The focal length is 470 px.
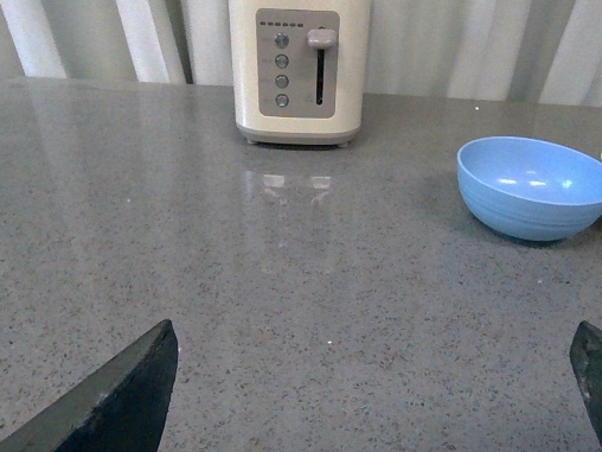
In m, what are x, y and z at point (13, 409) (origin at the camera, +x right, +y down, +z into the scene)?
(-0.152, 0.097, 0.253)

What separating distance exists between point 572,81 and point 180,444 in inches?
30.90

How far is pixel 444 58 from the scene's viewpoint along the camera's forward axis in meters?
0.75

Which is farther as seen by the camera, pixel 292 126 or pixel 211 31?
pixel 211 31

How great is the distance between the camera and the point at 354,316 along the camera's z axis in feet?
1.04

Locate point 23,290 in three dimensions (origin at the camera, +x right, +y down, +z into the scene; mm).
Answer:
(-195, 45, 340)

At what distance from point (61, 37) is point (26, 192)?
43.1cm

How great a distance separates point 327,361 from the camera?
281 mm

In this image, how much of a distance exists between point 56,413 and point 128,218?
0.38 m

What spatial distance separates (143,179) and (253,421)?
0.32 metres

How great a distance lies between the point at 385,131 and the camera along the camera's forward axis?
2.086ft

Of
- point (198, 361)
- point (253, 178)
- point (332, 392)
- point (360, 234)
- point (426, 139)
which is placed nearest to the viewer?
point (332, 392)

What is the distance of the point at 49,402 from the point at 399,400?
0.19m

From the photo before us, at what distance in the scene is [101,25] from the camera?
0.78 metres

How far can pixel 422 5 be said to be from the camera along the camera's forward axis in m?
0.71

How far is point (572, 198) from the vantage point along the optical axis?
1.360 ft

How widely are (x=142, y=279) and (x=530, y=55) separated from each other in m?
0.70

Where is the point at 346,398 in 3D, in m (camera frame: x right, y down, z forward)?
(0.025, 0.095, 0.258)

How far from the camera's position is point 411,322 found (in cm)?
31.1

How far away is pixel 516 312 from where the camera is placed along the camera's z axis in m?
0.32

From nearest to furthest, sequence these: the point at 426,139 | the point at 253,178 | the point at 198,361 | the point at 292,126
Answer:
the point at 198,361
the point at 253,178
the point at 292,126
the point at 426,139

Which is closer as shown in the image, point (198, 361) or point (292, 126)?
point (198, 361)

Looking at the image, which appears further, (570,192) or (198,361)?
(570,192)
